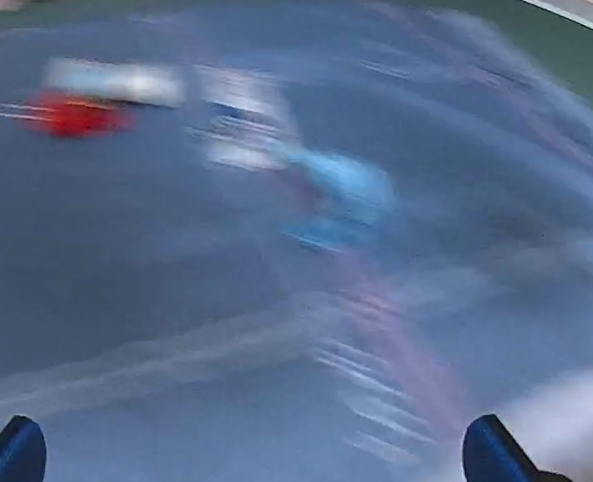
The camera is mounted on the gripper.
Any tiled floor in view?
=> no
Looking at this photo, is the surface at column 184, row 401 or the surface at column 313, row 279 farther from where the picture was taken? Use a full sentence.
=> Comparing the surface at column 184, row 401 with the surface at column 313, row 279, the object at greater depth is the surface at column 313, row 279.
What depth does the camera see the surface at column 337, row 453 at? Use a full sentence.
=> The image puts the surface at column 337, row 453 at a depth of 9.1 in.
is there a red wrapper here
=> yes
